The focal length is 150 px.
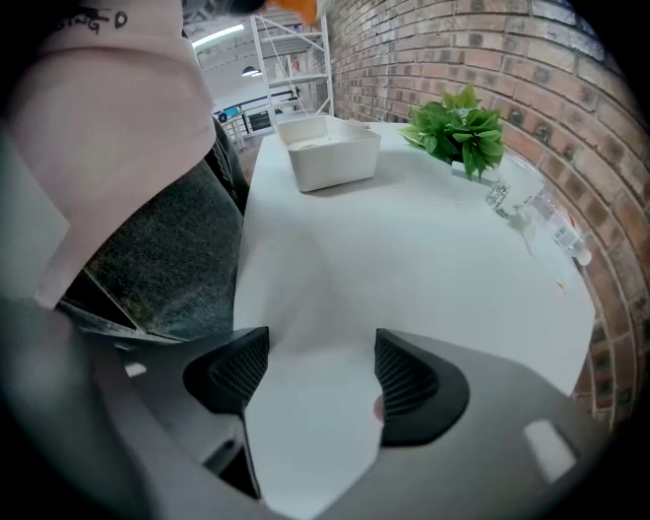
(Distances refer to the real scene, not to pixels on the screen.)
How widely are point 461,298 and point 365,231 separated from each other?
0.13 meters

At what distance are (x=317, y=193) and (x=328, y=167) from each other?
0.140 feet

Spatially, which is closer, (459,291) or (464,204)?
(459,291)

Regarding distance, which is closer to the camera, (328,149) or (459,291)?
(459,291)

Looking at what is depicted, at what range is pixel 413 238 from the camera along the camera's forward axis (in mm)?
167

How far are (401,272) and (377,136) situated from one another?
0.20m

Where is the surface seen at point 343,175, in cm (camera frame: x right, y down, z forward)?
(2.8, -12.9, 22.1)

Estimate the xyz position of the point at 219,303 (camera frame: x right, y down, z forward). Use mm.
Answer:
(-108, 46, 136)

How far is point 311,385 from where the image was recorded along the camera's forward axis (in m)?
0.10

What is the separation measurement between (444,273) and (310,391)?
170mm

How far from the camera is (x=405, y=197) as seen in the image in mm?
207

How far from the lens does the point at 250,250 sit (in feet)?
0.58

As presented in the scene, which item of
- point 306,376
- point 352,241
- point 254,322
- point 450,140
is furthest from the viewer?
point 450,140

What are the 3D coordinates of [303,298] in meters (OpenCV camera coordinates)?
(-0.021, 0.038, 0.141)

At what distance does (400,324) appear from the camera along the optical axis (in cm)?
12.1

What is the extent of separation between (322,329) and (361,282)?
56 millimetres

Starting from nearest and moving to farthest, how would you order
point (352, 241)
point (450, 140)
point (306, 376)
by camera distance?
1. point (306, 376)
2. point (352, 241)
3. point (450, 140)

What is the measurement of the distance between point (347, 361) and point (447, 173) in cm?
37.4

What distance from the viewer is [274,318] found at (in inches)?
5.20

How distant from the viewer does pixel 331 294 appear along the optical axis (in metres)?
0.14

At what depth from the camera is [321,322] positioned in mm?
128

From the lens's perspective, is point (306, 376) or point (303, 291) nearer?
point (306, 376)

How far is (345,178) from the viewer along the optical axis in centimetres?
22.5
